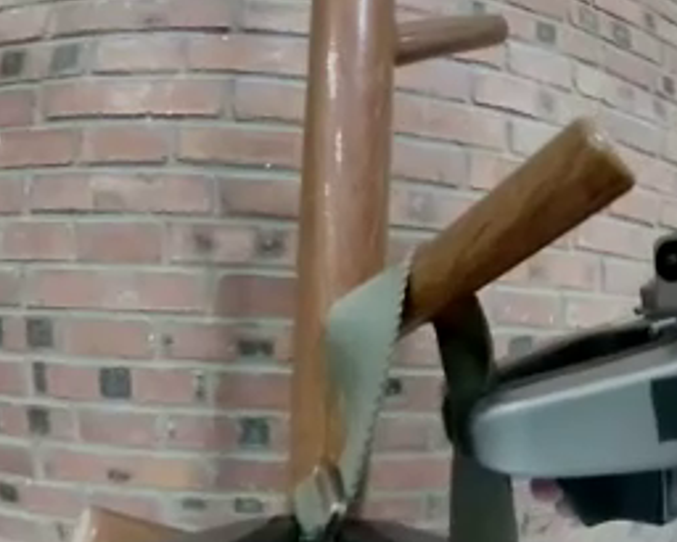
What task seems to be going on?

A strapped item is being hung on or taken off a wooden rack.

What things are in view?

wooden rack with pegs, strap, brick wall, gripper

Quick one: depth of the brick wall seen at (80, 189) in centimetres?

From where the picture was taken, the brick wall seen at (80, 189) is about 43.0 centimetres away.

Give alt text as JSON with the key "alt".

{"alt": "A strap looped over a peg of a wooden rack in front of a brick wall, with part of a gripper at the right"}

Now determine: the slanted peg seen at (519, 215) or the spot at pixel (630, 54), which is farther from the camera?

Of the slanted peg seen at (519, 215) and the spot at pixel (630, 54), the more distant from the viewpoint is the spot at pixel (630, 54).

